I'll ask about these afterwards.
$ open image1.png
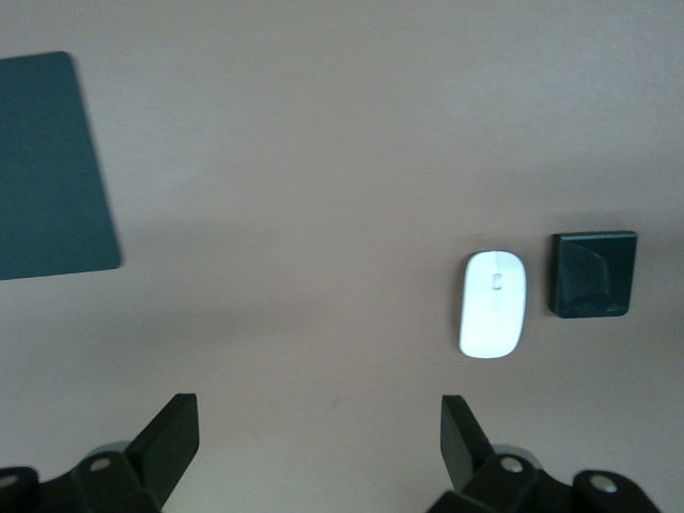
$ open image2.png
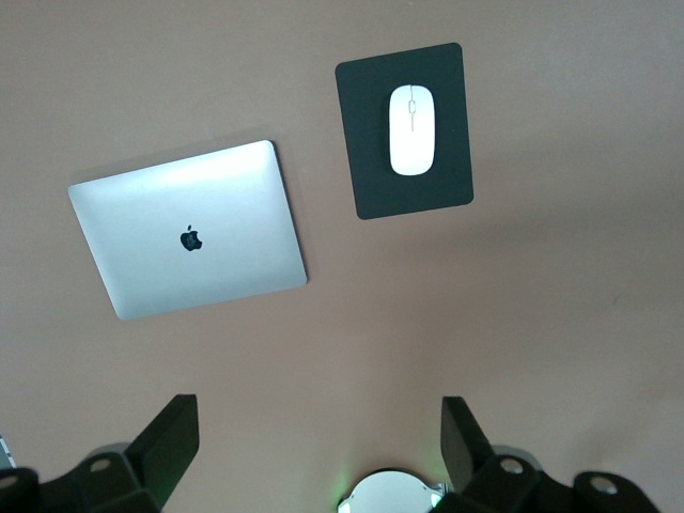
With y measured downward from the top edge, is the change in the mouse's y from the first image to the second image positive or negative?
negative
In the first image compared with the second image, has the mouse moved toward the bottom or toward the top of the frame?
toward the bottom
